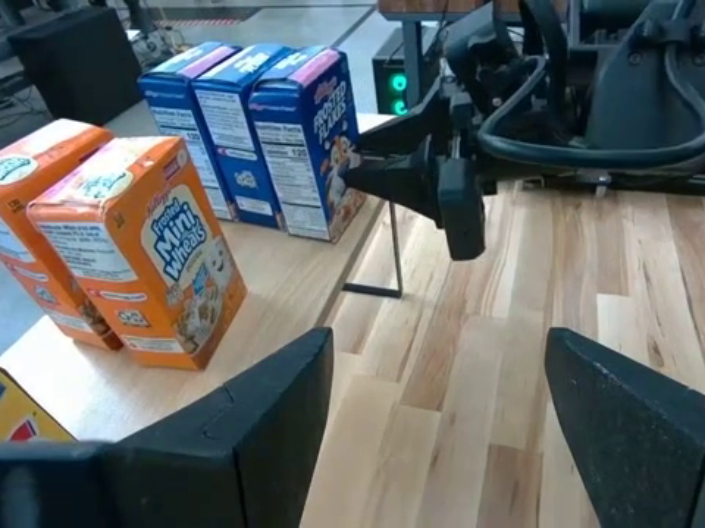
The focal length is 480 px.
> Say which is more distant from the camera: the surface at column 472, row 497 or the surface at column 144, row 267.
the surface at column 472, row 497
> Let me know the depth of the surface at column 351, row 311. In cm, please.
approx. 52.1 cm
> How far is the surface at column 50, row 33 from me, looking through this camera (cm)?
approx. 285.7 cm
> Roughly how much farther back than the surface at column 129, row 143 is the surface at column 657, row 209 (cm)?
approx. 30.5 cm
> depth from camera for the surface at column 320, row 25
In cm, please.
approx. 416.8 cm
